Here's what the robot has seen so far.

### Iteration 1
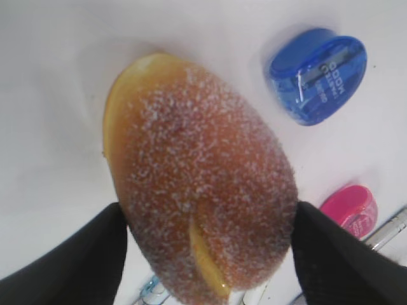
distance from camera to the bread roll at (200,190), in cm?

Around 9.5 cm.

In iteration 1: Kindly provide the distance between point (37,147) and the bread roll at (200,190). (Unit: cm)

I'd say 7.6 cm.


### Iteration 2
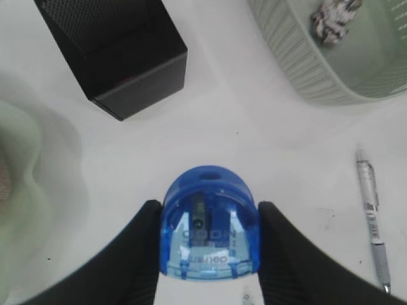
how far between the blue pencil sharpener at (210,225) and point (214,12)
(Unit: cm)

Just about 26.1 cm.


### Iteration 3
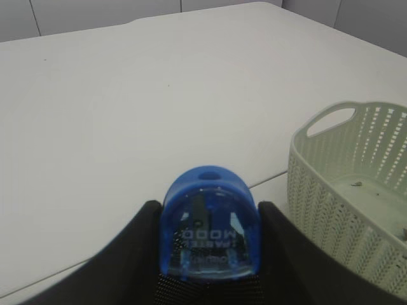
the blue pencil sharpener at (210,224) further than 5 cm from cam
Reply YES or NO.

YES

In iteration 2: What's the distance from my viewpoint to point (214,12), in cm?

About 31.4 cm from the camera.

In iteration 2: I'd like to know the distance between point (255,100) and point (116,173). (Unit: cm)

I'd say 15.4 cm.

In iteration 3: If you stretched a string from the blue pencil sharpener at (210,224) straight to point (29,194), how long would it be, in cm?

Straight line: 28.8 cm.

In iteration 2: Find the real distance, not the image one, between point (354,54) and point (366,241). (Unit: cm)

Approximately 19.1 cm.

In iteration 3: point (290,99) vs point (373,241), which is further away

My answer is point (290,99).

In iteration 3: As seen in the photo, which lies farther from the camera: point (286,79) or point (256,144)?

Point (286,79) is the more distant one.

